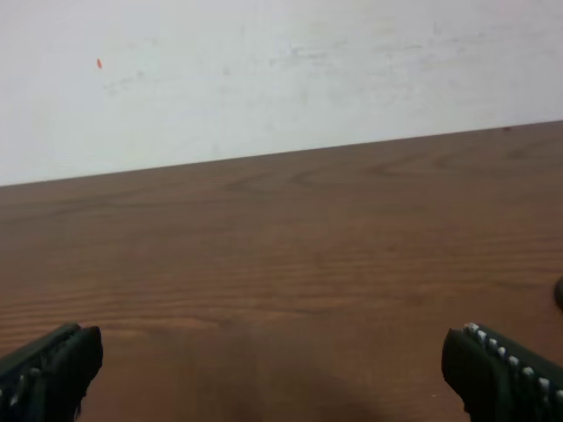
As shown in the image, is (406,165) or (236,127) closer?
(406,165)

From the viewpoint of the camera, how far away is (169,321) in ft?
1.07

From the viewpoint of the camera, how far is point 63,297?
14.40 inches

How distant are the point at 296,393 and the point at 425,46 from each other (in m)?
0.51

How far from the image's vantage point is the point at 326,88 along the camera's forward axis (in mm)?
571

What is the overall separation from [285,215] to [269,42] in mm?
255

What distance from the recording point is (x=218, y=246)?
0.41 meters

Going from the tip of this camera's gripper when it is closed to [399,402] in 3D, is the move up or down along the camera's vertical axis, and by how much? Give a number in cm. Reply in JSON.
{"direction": "down", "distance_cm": 9.1}

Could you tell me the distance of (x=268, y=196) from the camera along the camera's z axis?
0.50m

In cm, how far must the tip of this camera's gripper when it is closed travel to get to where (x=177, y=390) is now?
21.1

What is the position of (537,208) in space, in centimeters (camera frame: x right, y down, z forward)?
(28.2, -0.3, 42.1)

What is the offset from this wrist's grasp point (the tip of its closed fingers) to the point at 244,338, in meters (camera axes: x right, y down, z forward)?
(-0.027, 0.068, 0.209)

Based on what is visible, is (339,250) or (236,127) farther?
(236,127)

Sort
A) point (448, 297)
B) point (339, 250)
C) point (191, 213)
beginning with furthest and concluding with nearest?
point (191, 213) → point (339, 250) → point (448, 297)

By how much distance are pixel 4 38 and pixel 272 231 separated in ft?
1.49

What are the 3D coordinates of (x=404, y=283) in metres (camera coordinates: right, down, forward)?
(0.109, 0.064, 0.342)

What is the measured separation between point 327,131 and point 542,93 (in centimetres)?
33.8

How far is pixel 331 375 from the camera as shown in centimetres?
26.9

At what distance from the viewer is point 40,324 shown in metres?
0.34

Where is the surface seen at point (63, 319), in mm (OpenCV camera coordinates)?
(-198, 99, 341)

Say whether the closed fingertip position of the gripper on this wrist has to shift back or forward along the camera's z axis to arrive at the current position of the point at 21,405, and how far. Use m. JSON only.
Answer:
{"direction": "back", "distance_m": 0.025}

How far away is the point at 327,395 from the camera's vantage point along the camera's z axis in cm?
25.6

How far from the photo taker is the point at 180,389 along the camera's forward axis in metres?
0.27

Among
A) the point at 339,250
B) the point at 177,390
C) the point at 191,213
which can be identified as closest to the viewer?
the point at 177,390

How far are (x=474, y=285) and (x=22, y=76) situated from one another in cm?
62.7

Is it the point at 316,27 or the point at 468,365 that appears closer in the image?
the point at 468,365

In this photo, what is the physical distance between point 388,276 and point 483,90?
40.1 centimetres
